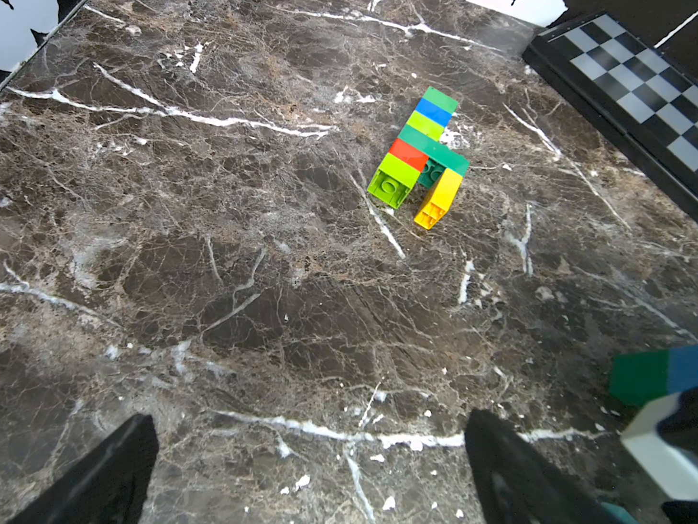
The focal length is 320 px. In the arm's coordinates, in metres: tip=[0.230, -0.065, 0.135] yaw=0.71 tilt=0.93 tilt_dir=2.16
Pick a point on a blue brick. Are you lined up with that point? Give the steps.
Blue brick: at (427, 109)
Spot straight below the gripper: (274, 417)
Offset right in the image ≈ 0.128 m
Offset up in the image ≈ 0.236 m
Image right, in the arm's axes = (cos(yaw), sin(yaw)) = (cos(0.71), sin(0.71)) = (0.758, 0.652)
Image up, in the arm's axes = (-sin(yaw), cos(yaw)) = (-0.652, 0.758)
Move = offset right × image right + offset up × image up = 0.128 × (0.758, 0.652) + 0.236 × (-0.652, 0.758) = (-0.057, 0.262) m
Goal = tip + move = (0.230, -0.065) + (-0.057, 0.262) = (0.173, 0.197) m
Distance to move = √((-0.057)² + 0.262²) = 0.268 m
Lined up (within 0.02 m)? 0.268 ≥ 0.02, so no
